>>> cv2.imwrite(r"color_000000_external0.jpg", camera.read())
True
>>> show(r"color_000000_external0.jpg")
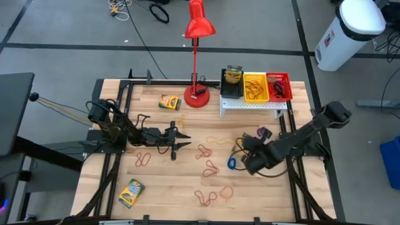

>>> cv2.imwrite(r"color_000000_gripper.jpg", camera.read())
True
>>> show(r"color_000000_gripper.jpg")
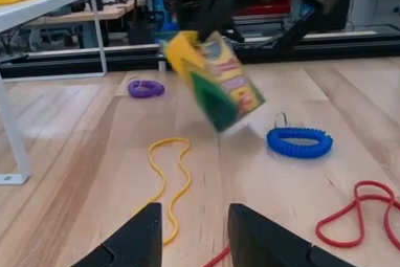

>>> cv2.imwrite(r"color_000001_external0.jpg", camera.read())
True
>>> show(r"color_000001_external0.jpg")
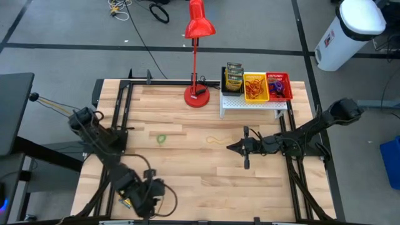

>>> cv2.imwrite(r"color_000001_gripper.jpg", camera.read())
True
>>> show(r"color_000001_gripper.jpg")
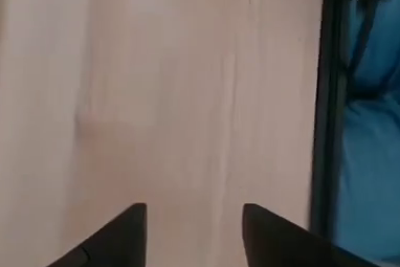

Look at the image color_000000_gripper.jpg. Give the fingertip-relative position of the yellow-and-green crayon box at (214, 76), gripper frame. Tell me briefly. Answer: You'd move 3.4cm to the right, 2.3cm up and 22.8cm forward.
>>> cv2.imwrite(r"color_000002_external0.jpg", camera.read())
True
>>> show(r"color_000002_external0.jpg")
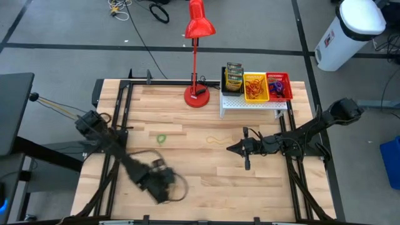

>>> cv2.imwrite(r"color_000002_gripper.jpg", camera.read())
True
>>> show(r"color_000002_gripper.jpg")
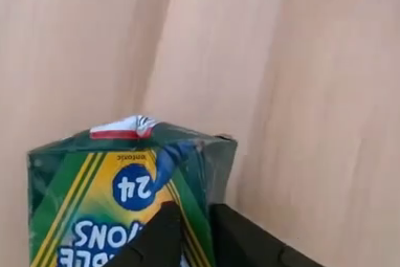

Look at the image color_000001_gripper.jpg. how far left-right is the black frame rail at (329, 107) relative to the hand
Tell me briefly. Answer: That's 9.6cm to the right.
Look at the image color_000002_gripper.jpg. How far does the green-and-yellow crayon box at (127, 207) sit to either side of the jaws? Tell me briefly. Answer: Probably 2.1cm to the left.
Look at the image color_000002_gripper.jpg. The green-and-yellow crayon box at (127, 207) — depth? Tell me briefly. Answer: Maybe 10.0cm.
